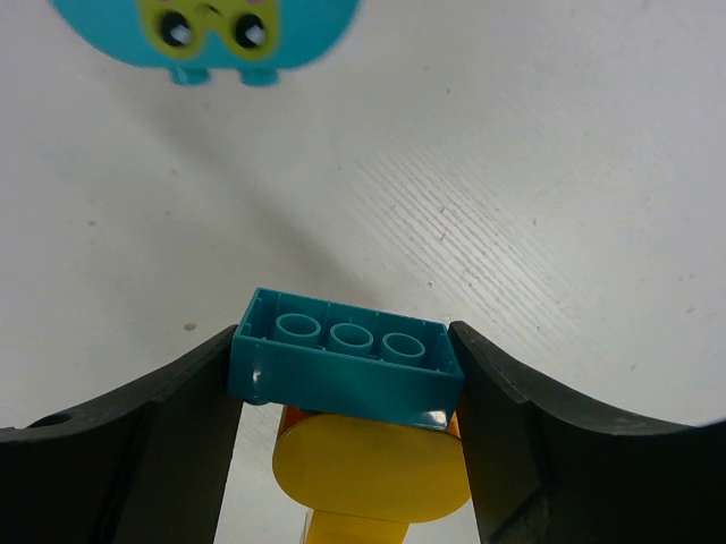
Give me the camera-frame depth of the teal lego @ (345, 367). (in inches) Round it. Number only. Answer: 5
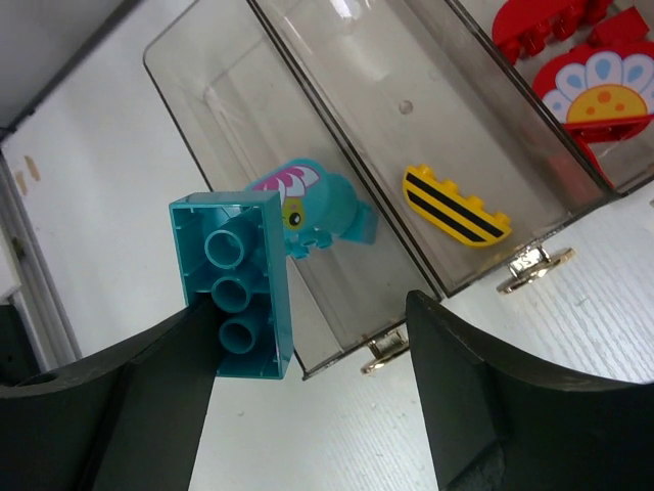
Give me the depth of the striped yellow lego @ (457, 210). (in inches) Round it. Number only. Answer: 8
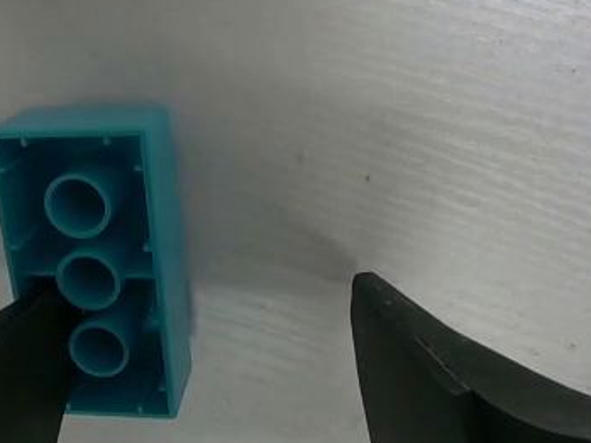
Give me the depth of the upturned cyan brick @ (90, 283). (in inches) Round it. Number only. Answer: 5
